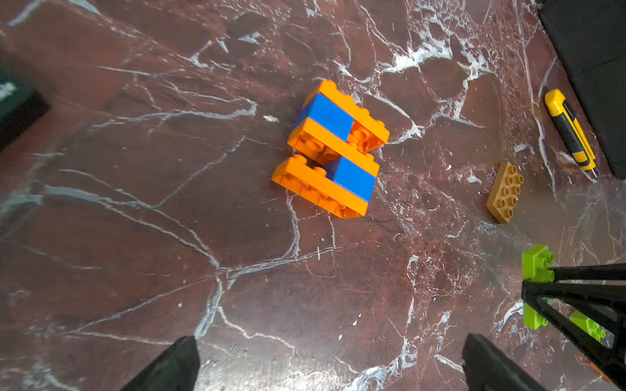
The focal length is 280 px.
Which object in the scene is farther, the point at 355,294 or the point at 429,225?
the point at 429,225

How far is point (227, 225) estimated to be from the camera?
182 mm

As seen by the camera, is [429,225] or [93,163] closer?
[93,163]

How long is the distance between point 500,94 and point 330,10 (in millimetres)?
250

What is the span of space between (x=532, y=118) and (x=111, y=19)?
47.0cm

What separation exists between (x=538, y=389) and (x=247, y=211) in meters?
0.162

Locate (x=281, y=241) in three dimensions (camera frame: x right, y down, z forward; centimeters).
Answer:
(-2.2, 3.0, 19.6)

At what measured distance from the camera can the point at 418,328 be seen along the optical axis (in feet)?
0.783

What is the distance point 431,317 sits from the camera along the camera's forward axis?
24.6cm

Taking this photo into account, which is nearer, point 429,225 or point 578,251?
point 429,225

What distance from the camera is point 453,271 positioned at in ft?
0.872

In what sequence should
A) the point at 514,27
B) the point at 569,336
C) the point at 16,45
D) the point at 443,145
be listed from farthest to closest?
1. the point at 514,27
2. the point at 443,145
3. the point at 569,336
4. the point at 16,45

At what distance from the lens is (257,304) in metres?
0.184

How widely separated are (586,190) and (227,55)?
554 mm

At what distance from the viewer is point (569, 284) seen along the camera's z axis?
20.1 cm

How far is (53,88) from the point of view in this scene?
153 mm

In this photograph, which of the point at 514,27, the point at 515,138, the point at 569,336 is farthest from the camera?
the point at 514,27

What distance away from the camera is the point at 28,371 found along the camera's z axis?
138mm

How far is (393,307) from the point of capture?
0.230 m

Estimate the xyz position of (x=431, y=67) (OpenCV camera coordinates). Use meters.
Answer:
(0.127, -0.129, 0.286)

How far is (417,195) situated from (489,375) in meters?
0.192

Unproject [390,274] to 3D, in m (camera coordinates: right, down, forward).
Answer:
(0.067, 0.063, 0.232)

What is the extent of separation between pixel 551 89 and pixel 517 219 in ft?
0.759
